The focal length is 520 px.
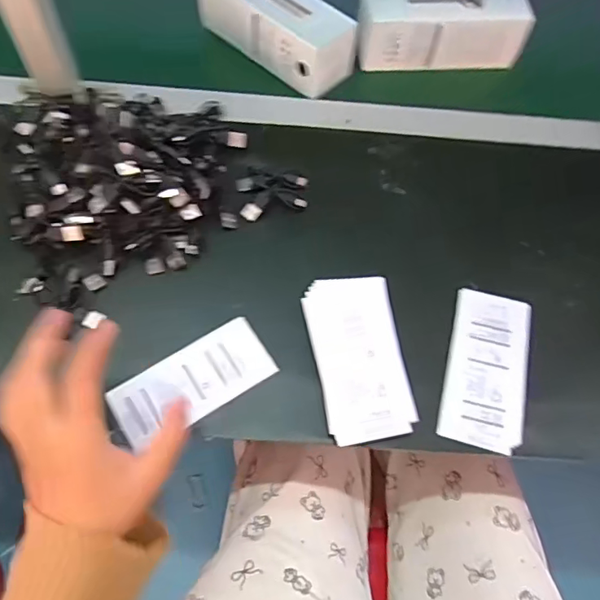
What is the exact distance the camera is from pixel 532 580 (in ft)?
1.531

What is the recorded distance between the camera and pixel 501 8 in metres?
0.527

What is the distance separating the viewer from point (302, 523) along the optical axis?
0.476 m

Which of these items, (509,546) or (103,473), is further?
(509,546)

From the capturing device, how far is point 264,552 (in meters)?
0.460

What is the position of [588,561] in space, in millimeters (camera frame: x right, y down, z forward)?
(576, 522, 1041)

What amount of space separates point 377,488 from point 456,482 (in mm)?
104

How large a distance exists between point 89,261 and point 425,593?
1.407ft

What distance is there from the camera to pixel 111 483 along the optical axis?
31.6cm

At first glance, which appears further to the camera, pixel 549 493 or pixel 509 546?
pixel 549 493

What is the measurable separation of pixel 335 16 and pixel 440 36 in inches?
4.33

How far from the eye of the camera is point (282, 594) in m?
0.442

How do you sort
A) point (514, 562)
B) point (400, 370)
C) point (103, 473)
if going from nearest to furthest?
point (103, 473) → point (400, 370) → point (514, 562)

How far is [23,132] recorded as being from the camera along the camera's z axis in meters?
0.474

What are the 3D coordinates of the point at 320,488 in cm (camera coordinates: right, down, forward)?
(1.9, 17.9, 49.5)

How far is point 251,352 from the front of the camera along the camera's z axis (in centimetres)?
41.2

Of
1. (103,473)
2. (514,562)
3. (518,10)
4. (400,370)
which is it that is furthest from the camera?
(518,10)

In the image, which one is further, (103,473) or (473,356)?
(473,356)

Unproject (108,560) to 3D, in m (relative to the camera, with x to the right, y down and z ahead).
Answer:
(-0.117, 0.160, 0.317)

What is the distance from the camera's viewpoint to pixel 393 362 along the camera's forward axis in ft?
1.340

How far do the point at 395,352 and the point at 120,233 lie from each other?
24.2cm

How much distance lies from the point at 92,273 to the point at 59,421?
162 millimetres

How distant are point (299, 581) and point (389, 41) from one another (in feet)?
1.709
